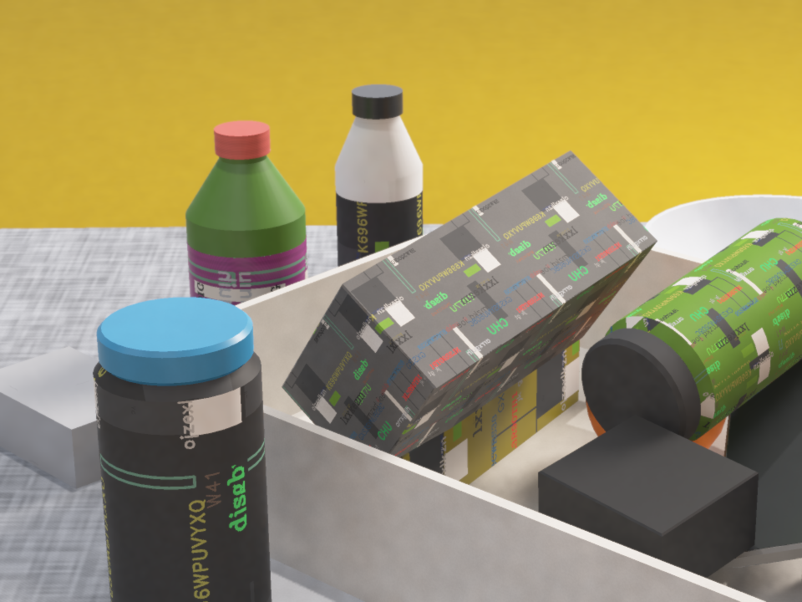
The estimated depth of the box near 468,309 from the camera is 0.875 m.
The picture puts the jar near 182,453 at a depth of 0.782 m.
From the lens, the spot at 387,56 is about 4.391 m away.
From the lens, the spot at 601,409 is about 0.899 m away.
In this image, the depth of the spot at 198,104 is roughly 4.033 m.
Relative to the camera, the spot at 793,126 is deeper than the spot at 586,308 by 2.858 m.
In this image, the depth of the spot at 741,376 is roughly 0.884 m.
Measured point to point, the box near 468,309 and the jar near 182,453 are 0.162 m apart.
